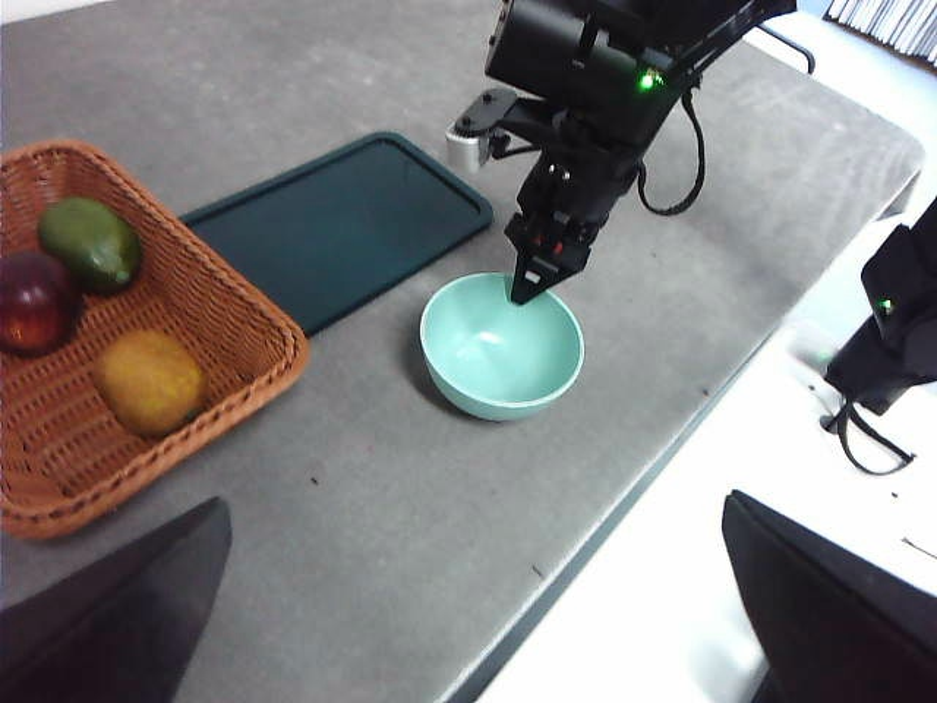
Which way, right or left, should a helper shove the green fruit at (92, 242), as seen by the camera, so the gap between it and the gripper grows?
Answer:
left
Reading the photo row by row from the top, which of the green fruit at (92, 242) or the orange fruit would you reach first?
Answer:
the green fruit
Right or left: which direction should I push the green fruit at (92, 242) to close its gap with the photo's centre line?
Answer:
right
